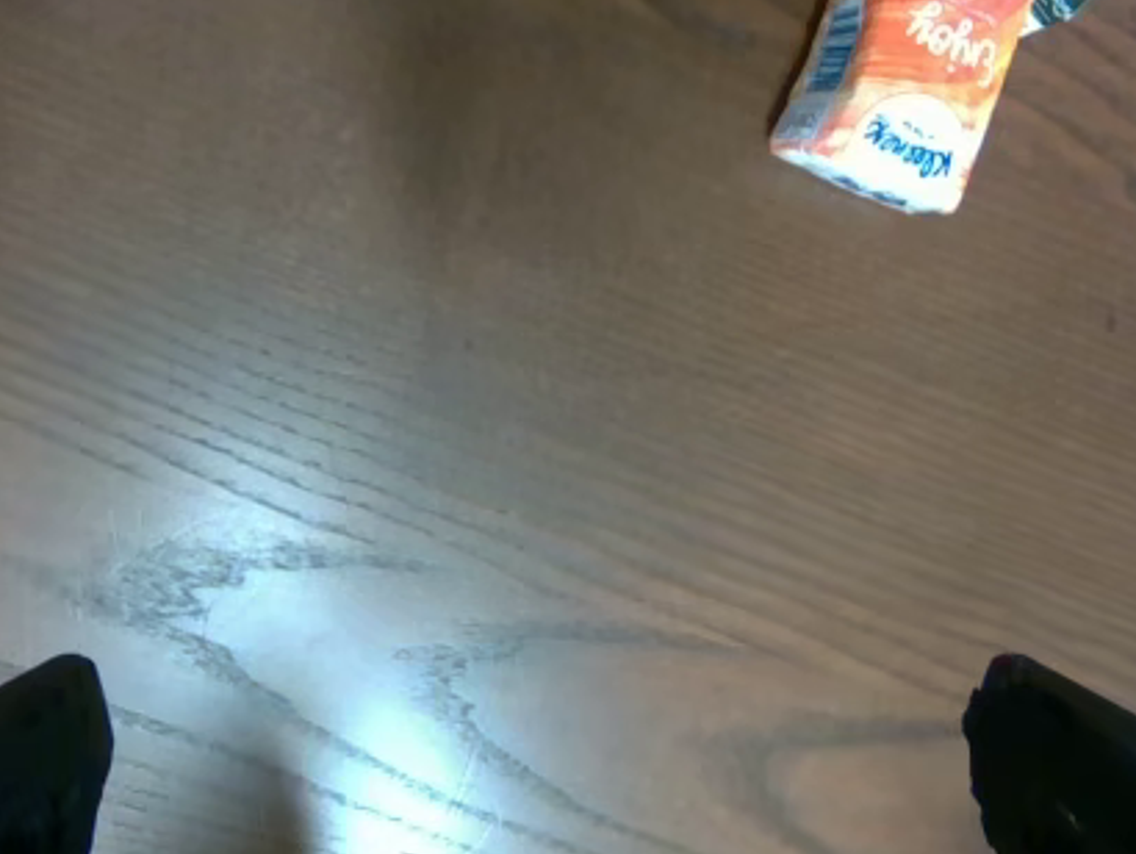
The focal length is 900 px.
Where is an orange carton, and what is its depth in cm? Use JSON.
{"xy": [885, 123], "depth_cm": 25.1}
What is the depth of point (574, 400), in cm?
28.3
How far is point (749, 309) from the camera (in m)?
0.29
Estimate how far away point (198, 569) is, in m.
0.27
